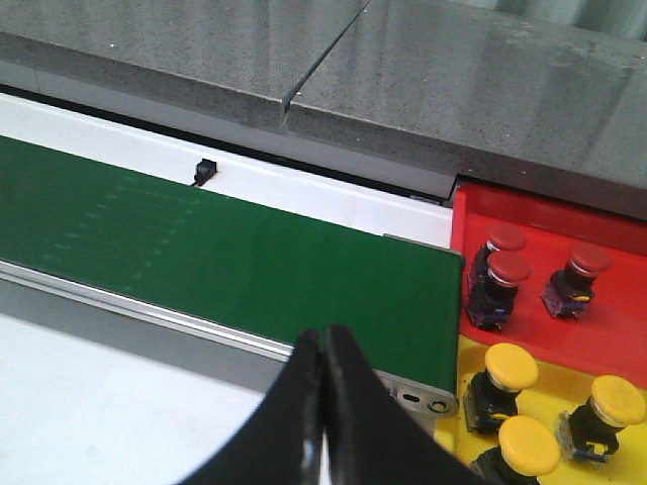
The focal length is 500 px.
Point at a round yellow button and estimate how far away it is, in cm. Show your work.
Position in the image: (529, 447)
Opposite edges: (509, 465), (546, 428)
Apparent span = √((546 - 509)² + (465 - 428)²) = 52 px
True span ≈ 3.5 cm
Distance = focal length · true span / apparent span = 500 · 3.5 / 52 = 33.7 cm
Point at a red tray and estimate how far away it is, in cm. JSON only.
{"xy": [605, 343], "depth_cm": 48.6}
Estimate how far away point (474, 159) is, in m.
0.58
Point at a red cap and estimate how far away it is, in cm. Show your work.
Position in the image: (503, 236)
Opposite edges: (487, 236), (525, 236)
Apparent span = 525 - 487 = 38 px
True span ≈ 3.6 cm
Distance = focal length · true span / apparent span = 500 · 3.6 / 38 = 47.4 cm
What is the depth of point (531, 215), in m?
0.61
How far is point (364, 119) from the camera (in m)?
0.59
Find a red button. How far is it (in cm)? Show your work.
Position in the image: (589, 257)
Opposite edges: (582, 243), (598, 272)
Apparent span = √((598 - 582)² + (272 - 243)²) = 33 px
True span ≈ 3.3 cm
Distance = focal length · true span / apparent span = 500 · 3.3 / 33 = 50.0 cm
